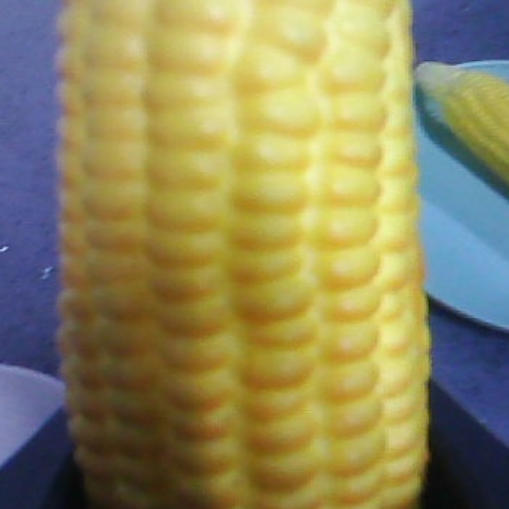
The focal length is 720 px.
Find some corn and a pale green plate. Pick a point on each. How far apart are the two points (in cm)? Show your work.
Corn: at (245, 334), depth ≈ 7.6 cm
Pale green plate: at (505, 269), depth ≈ 38.5 cm
Gap in the image plane ≈ 13.9 cm
Depth gap = 38.5 - 7.6 = 30.9 cm
Total distance = √(gap in the image plane² + depth gap²) = √(13.9² + 30.9²) = 33.9 cm
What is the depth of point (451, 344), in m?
0.367
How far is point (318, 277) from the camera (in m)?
0.076
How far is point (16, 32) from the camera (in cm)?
54.9
